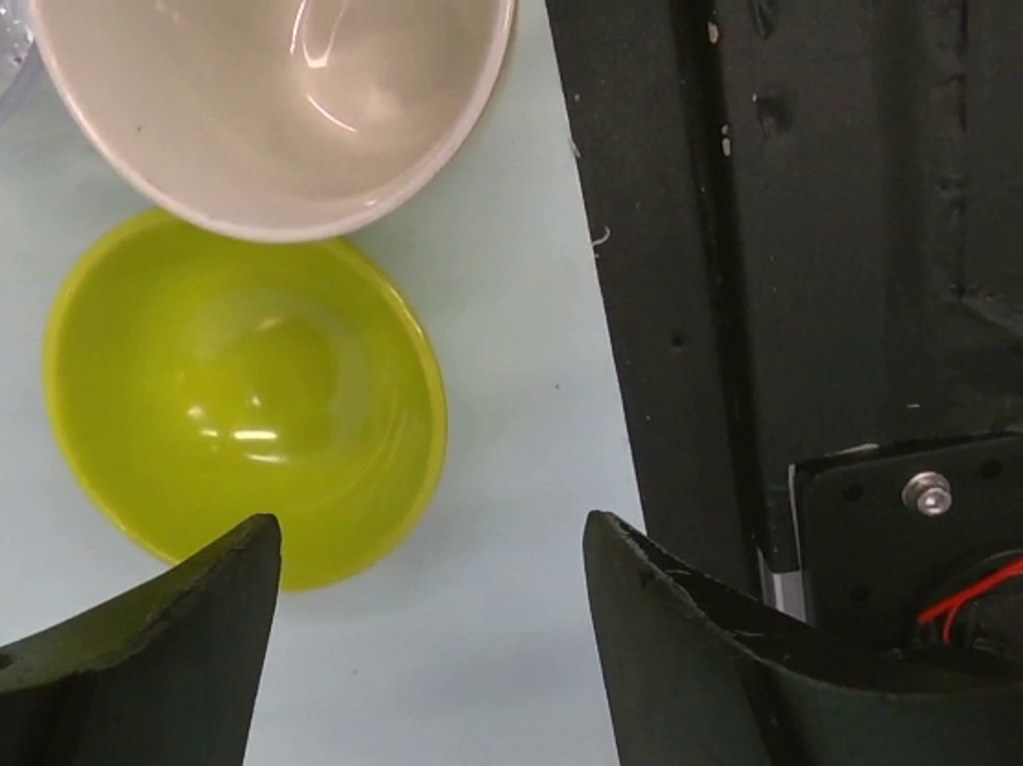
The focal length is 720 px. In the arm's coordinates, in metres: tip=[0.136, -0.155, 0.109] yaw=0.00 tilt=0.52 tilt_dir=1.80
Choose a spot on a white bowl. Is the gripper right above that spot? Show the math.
White bowl: at (275, 120)
Where the gripper would land: (474, 388)
Gap right in the picture ≈ -0.054 m
Gap up in the picture ≈ 0.083 m
Picture right, in the arm's axes = (cos(yaw), sin(yaw)) = (cos(0.00), sin(0.00)) = (1.000, 0.000)
Picture up, in the arm's axes = (-sin(yaw), cos(yaw)) = (0.000, 1.000)
Move = gap right × picture right + gap up × picture up = -0.054 × (1.000, 0.000) + 0.083 × (0.000, 1.000) = (-0.054, 0.083) m
Goal = tip + move = (0.136, -0.155) + (-0.054, 0.083) = (0.082, -0.072) m
Length of the move = √((-0.054)² + 0.083²) = 0.099 m
Lined up (within 0.02 m)? 0.099 ≥ 0.02, so no
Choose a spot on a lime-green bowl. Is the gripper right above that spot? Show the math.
Lime-green bowl: at (231, 378)
Where the gripper would land: (474, 388)
Gap right in the picture ≈ -0.078 m
Gap up in the picture ≈ 0.007 m
Picture right, in the arm's axes = (cos(yaw), sin(yaw)) = (cos(0.00), sin(0.00)) = (1.000, 0.000)
Picture up, in the arm's axes = (-sin(yaw), cos(yaw)) = (0.000, 1.000)
Move = gap right × picture right + gap up × picture up = -0.078 × (1.000, 0.000) + 0.007 × (0.000, 1.000) = (-0.078, 0.007) m
Goal = tip + move = (0.136, -0.155) + (-0.078, 0.007) = (0.058, -0.148) m
Length of the move = √((-0.078)² + 0.007²) = 0.078 m
Lined up (within 0.02 m)? 0.078 ≥ 0.02, so no
